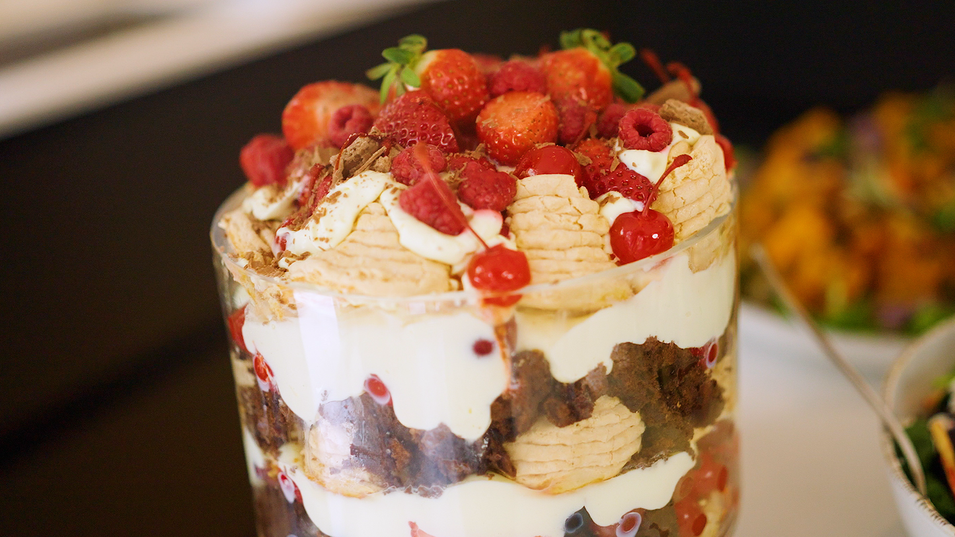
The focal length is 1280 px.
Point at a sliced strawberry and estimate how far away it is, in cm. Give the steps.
Position in the image: (322, 109)
Edges: (281, 131), (368, 87)
Span in the image = sqrt((368 - 281)^2 + (131 - 87)^2) = 97 px
Physical span: about 3.9 cm
Distance = focal length * physical span / span in the image = 1280 * 3.9 / 97 = 51.5 cm
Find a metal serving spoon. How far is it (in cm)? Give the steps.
Position in the image: (841, 365)
Edges: (751, 245), (924, 495)
Span in the image = sqrt((924 - 751)^2 + (495 - 245)^2) = 304 px
Physical span: about 13.7 cm
Distance = focal length * physical span / span in the image = 1280 * 13.7 / 304 = 57.7 cm
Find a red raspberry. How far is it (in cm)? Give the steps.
Position in the image: (418, 122)
Edges: (383, 109), (457, 139)
Span in the image = sqrt((457 - 383)^2 + (139 - 109)^2) = 80 px
Physical span: about 2.9 cm
Distance = focal length * physical span / span in the image = 1280 * 2.9 / 80 = 46.4 cm
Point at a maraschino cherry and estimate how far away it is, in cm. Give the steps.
Position in the image: (491, 259)
Edges: (414, 146), (517, 298)
Span in the image = sqrt((517 - 414)^2 + (298 - 146)^2) = 184 px
Physical span: about 5.8 cm
Distance = focal length * physical span / span in the image = 1280 * 5.8 / 184 = 40.3 cm
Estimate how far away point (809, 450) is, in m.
0.602
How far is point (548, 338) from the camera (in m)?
0.412
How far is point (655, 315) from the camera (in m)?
0.426
